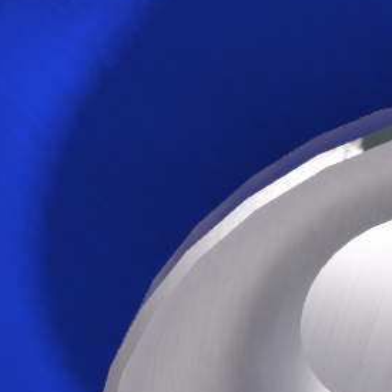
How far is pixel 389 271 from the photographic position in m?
0.248

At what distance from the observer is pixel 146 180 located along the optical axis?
241 mm

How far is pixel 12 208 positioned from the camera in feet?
0.805

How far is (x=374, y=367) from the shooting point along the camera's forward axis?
263 mm

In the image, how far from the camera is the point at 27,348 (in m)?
0.266
